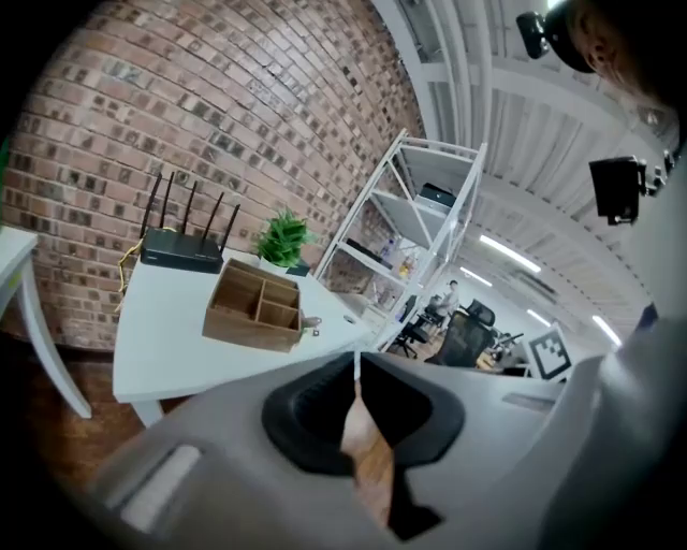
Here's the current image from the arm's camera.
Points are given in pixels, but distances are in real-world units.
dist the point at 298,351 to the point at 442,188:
1.49 m.
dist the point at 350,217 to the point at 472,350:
1.50 m.
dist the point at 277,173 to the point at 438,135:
1.82 m.
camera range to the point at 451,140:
1.44 m.
